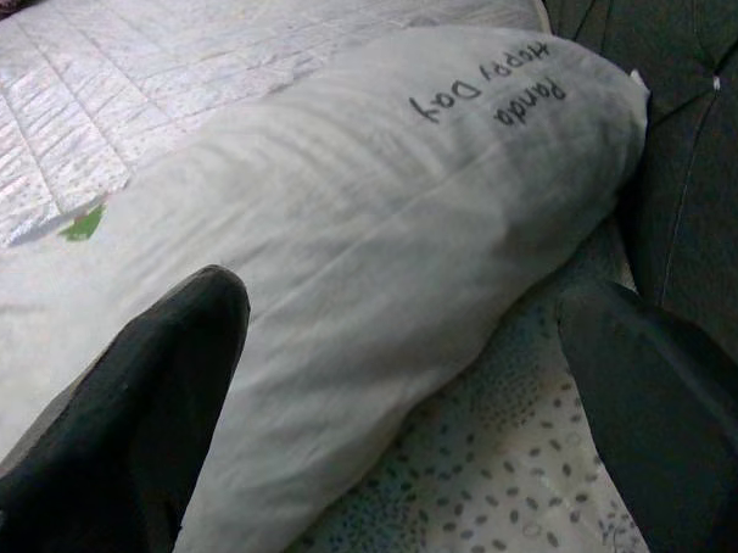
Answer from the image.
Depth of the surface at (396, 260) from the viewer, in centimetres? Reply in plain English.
The depth of the surface at (396, 260) is 30.4 cm.
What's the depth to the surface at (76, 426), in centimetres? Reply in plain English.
The distance from the camera to the surface at (76, 426) is 5.7 cm.
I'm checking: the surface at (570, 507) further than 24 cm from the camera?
Yes.
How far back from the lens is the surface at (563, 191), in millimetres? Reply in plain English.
The depth of the surface at (563, 191) is 378 mm.
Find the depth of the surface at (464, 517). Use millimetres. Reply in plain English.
In this image, the depth of the surface at (464, 517) is roughly 328 mm.
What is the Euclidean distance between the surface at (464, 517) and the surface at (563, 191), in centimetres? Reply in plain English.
Straight-line distance, the surface at (464, 517) to the surface at (563, 191): 24.4 cm.
